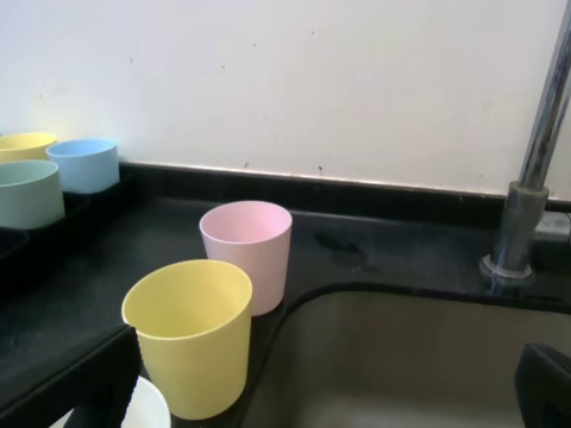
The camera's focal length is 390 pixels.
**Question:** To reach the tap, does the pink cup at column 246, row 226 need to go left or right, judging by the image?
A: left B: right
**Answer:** B

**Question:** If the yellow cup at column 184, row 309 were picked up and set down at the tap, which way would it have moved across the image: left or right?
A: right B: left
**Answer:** A

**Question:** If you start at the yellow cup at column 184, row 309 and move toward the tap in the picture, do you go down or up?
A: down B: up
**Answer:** B

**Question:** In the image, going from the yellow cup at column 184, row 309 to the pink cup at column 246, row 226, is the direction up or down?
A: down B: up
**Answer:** B

